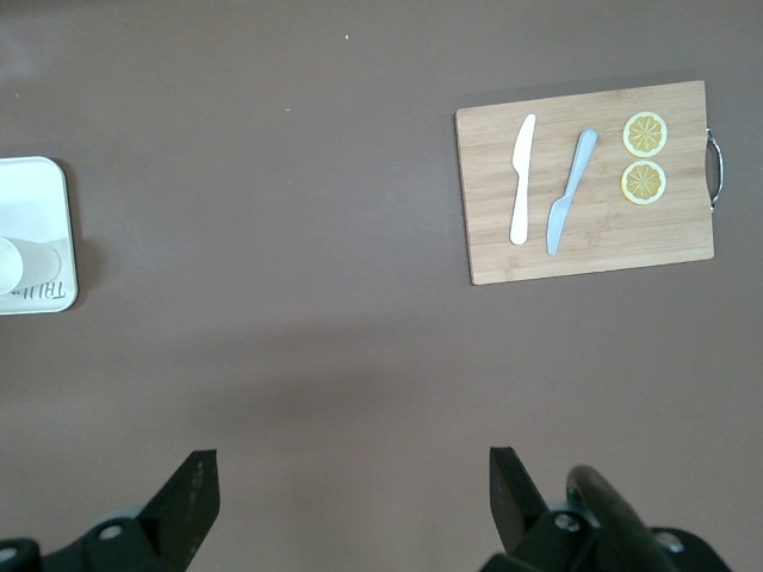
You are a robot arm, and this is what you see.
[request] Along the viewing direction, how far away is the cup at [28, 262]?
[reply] 23.4 in
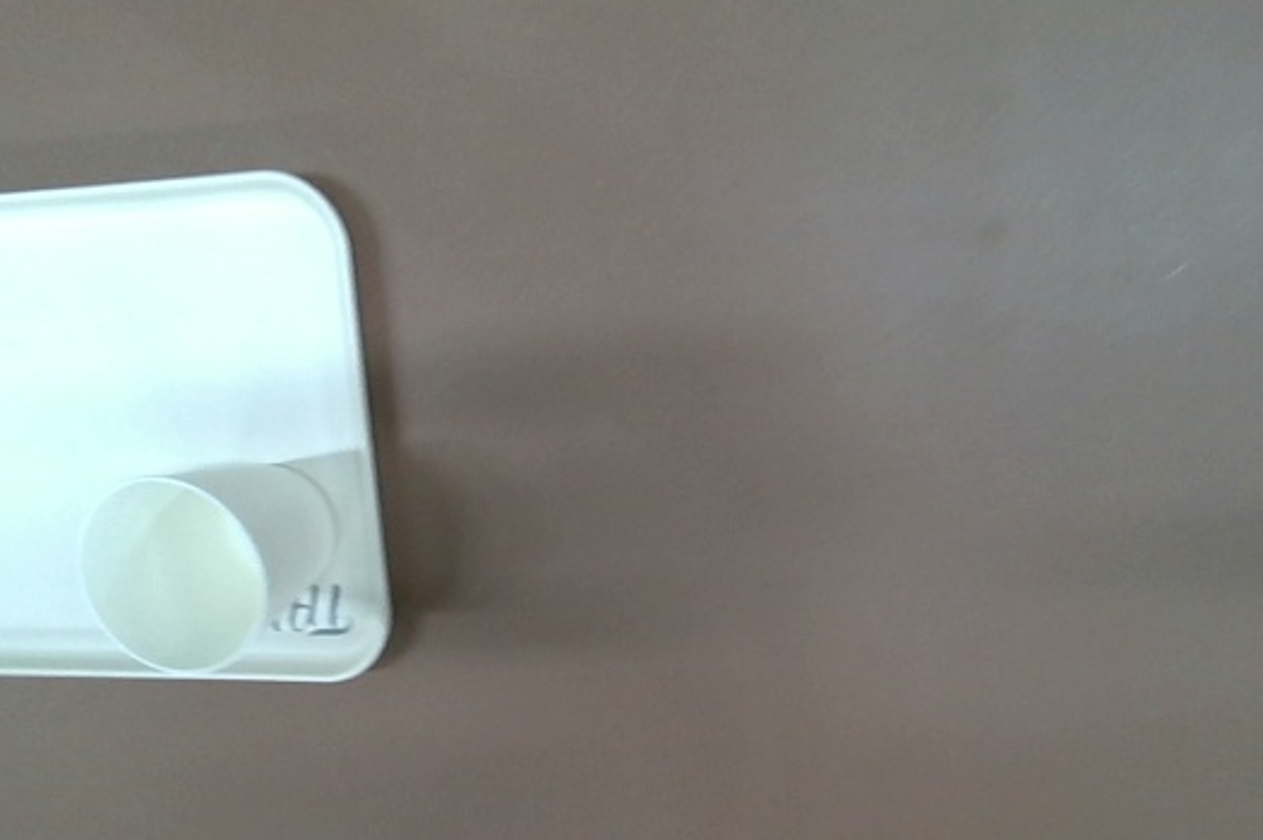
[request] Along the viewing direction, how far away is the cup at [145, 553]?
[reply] 14.7 in
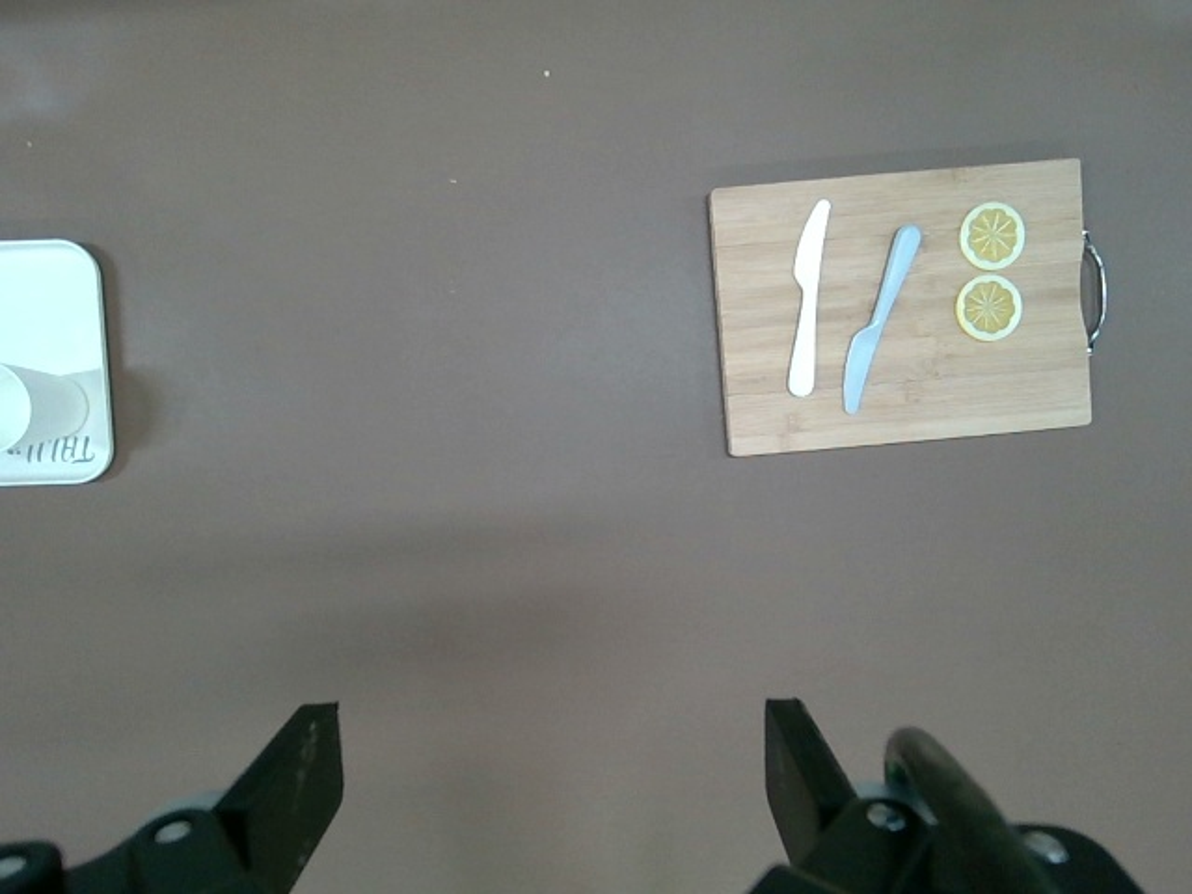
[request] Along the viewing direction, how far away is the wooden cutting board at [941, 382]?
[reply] 25.7 in
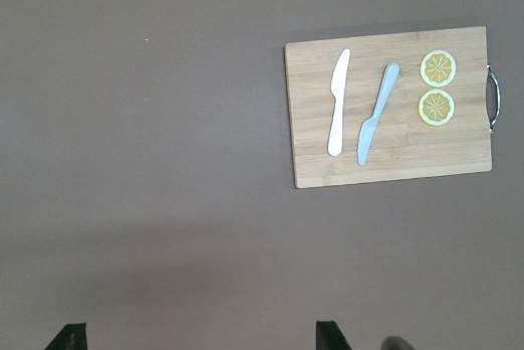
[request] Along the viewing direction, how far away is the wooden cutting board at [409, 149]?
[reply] 25.6 in
